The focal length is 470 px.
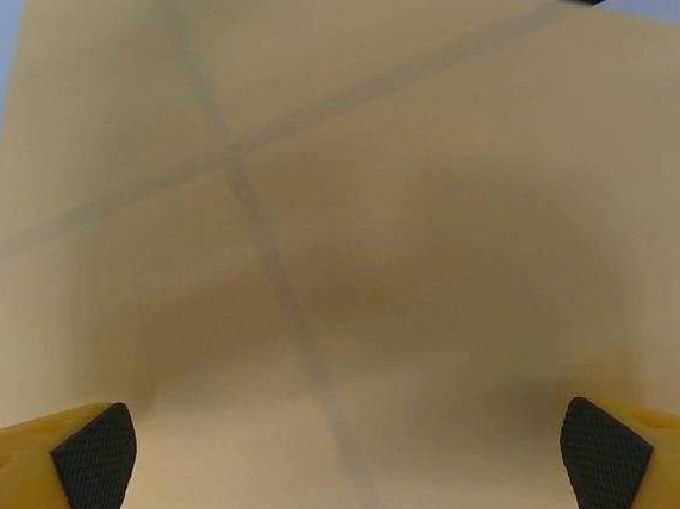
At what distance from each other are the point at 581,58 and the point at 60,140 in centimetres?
11.0

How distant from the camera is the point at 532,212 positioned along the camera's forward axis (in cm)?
9.6

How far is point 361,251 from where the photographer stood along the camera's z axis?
3.89 inches

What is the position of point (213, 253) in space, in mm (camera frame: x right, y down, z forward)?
(-27, 0, 101)

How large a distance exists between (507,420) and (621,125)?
2.54 inches

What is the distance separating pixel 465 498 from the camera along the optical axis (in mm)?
102

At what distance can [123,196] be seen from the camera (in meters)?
0.10

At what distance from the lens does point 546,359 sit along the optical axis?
9.8cm

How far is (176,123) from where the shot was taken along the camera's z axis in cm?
9.9

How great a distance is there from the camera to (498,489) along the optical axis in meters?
0.10

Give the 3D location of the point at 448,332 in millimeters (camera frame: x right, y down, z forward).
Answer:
(23, 16, 99)

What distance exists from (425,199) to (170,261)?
56 millimetres

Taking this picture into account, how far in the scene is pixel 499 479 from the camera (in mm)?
101

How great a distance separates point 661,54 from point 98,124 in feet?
0.38

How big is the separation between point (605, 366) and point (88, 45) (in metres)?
0.13

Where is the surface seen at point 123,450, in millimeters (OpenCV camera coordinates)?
(-43, 39, 92)

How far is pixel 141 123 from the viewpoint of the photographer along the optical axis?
10.0 centimetres
